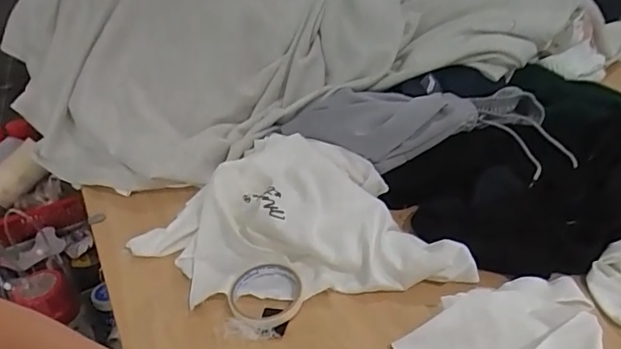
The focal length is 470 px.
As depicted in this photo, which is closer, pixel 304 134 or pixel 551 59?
pixel 304 134

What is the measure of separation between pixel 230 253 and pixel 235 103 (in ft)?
1.077

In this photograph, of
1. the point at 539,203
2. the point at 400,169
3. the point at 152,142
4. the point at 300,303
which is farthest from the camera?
the point at 152,142

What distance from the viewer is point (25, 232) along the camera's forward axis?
3.671 feet

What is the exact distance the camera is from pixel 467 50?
0.763 m

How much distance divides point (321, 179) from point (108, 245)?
0.314m

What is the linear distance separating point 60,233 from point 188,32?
624mm

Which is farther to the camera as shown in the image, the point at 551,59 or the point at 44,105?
the point at 44,105

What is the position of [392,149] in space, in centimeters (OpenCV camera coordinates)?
(11.6, -3.5, 67.0)

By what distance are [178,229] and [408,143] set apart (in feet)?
1.114

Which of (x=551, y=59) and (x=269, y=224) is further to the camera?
(x=551, y=59)

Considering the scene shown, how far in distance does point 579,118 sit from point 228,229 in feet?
1.748

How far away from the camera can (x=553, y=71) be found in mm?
803

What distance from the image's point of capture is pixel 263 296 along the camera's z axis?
1.848 ft

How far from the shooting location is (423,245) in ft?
1.921

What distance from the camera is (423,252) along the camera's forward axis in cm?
55.9

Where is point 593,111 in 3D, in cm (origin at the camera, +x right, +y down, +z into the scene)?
(42.0, -9.4, 70.9)

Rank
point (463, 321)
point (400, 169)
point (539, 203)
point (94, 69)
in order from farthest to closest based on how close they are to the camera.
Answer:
point (94, 69)
point (400, 169)
point (539, 203)
point (463, 321)

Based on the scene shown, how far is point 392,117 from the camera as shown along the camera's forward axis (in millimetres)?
676

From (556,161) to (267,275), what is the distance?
426mm

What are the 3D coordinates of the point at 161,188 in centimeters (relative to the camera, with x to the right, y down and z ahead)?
(-24.0, 2.3, 75.7)

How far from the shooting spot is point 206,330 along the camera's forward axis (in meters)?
0.541

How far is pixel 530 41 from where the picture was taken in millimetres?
781
